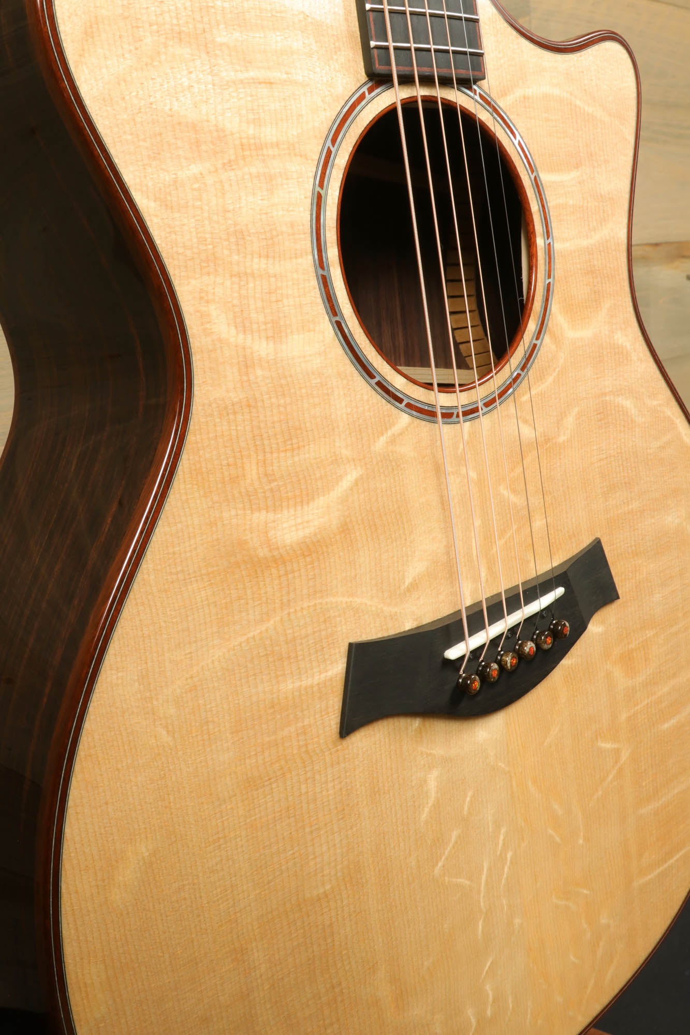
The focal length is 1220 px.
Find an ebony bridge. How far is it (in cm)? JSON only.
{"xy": [435, 674], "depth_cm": 42.3}
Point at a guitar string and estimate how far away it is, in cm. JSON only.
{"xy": [527, 376], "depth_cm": 45.9}
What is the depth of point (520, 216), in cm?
47.1
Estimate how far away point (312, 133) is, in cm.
39.5
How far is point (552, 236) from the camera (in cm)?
47.2
